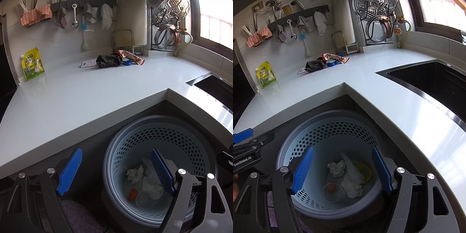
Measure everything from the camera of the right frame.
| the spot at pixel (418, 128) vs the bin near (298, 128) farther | bin near (298, 128) |
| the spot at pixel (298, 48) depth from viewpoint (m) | 0.61 |
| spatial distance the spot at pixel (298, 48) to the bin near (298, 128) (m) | 0.66 |
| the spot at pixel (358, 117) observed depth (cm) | 27 |
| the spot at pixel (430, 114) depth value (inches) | 6 |
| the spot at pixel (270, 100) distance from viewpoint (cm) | 34 |
